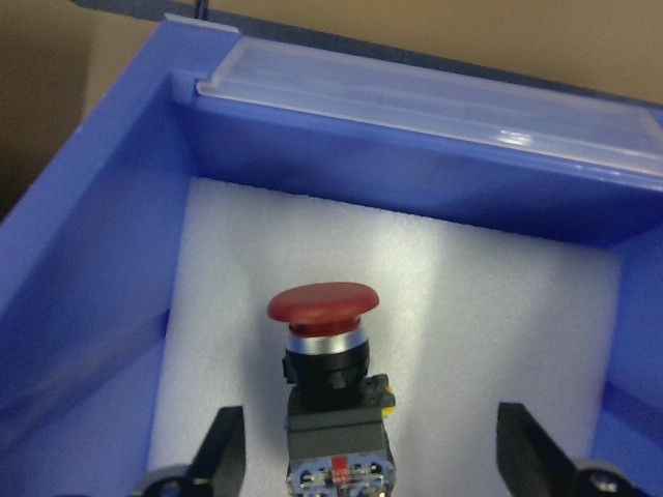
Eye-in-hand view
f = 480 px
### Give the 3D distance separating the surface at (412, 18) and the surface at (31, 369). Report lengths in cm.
20

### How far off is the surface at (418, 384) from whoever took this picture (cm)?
19

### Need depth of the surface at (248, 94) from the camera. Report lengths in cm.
15

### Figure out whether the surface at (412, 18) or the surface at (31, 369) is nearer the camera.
surface at (31, 369)

